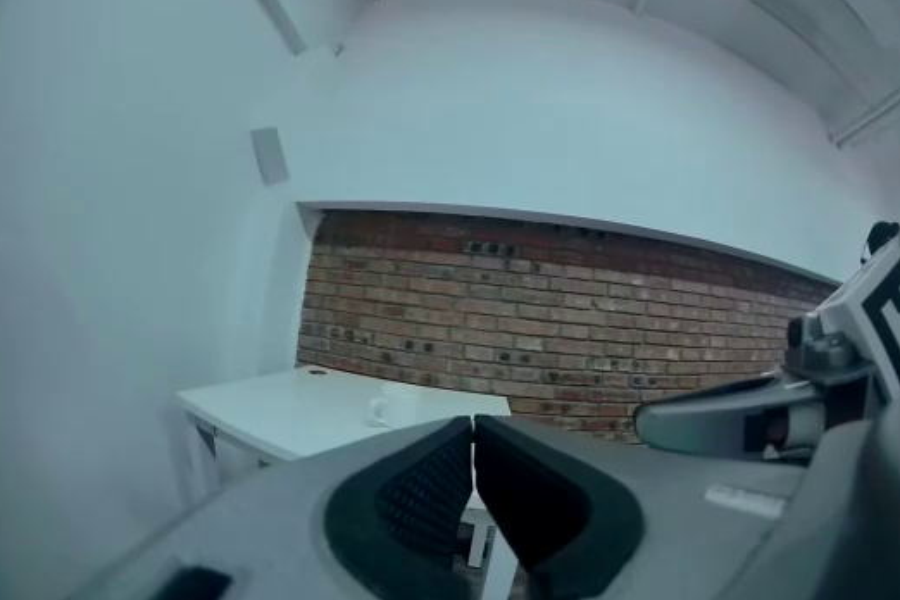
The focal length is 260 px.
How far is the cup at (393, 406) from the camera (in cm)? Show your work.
True size ≈ 10.4 cm
Edge pixels: (369, 406), (416, 406)
Size in pixels = 416 − 369 = 47 px
Depth = focal length × true size ÷ size in pixels = 260 × 10.4 ÷ 47 = 57.5 cm
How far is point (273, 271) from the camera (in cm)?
84.9
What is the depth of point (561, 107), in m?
0.856
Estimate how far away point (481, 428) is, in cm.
10.5
